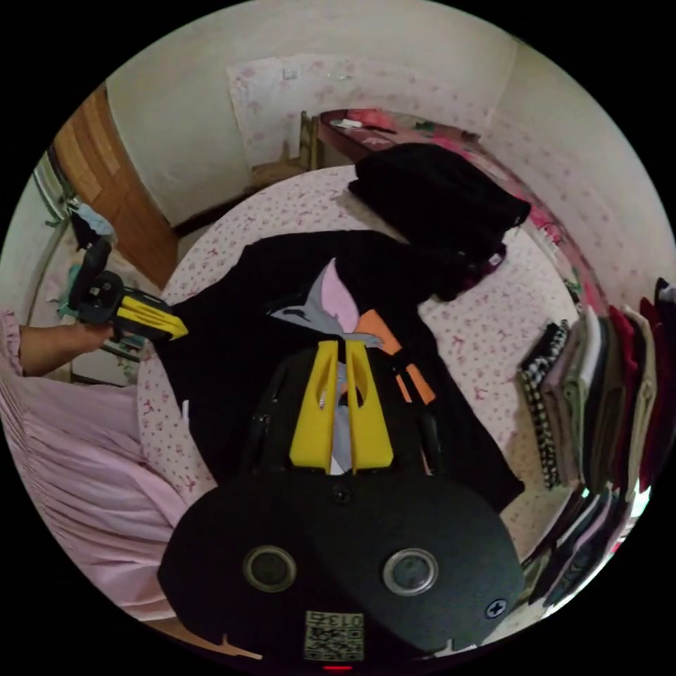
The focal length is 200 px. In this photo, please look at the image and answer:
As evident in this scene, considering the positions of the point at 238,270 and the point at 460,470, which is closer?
the point at 460,470

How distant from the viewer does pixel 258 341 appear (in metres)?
0.300

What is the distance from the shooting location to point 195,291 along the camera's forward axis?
1.070ft

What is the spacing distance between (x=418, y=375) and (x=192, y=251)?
54.4 centimetres

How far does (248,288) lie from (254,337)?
9.8 cm

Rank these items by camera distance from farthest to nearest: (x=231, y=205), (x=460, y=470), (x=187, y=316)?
(x=231, y=205) > (x=187, y=316) > (x=460, y=470)

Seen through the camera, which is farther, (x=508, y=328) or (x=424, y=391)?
(x=508, y=328)

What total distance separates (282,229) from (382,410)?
0.439 meters

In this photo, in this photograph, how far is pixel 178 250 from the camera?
53.80 inches

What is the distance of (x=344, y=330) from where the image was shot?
318mm

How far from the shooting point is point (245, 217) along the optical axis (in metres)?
0.395

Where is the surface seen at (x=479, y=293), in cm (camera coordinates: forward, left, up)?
(37.2, -32.3, 11.1)

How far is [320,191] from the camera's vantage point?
43.9cm

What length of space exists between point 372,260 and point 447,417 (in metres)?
0.309

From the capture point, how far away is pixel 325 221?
1.308 feet

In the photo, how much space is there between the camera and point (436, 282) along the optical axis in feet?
1.071

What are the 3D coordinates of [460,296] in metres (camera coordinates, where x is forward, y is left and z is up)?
(0.363, -0.260, 0.097)

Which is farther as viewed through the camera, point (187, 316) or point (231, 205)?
point (231, 205)

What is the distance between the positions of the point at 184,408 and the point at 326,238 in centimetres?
41.2

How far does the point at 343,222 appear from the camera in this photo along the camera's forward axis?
0.401 meters

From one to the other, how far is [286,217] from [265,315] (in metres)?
0.262

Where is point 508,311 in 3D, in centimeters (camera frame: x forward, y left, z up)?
(36.7, -41.4, 7.3)

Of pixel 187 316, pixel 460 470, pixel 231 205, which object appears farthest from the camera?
pixel 231 205
